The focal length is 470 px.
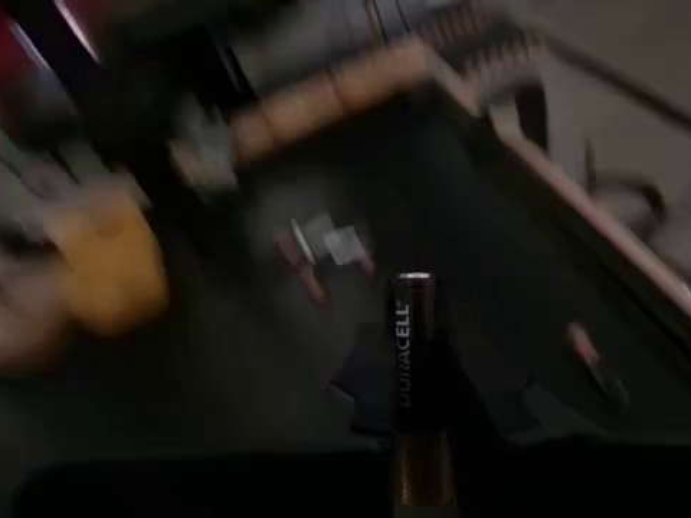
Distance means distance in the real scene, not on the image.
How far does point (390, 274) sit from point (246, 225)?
212 mm

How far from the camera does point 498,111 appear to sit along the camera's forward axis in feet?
1.65

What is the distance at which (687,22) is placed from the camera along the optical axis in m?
1.96

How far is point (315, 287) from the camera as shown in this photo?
0.46 meters

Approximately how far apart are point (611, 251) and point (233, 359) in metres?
0.34

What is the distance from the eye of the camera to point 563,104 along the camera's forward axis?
186.2 cm

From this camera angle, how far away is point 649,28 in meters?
2.03

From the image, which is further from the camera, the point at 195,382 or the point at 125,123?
the point at 125,123

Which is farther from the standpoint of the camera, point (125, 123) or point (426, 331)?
point (125, 123)

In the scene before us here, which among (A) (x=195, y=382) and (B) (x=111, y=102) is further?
(B) (x=111, y=102)

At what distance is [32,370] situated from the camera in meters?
0.52

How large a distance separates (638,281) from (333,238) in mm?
283

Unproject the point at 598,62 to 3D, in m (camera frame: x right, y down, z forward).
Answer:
(1.121, -0.872, 1.979)

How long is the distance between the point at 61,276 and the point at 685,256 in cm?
145.4

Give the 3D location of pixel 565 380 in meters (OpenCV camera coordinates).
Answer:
(0.153, 0.085, 0.312)

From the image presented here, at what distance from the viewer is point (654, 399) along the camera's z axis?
11.20 inches

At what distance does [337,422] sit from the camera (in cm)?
6.3
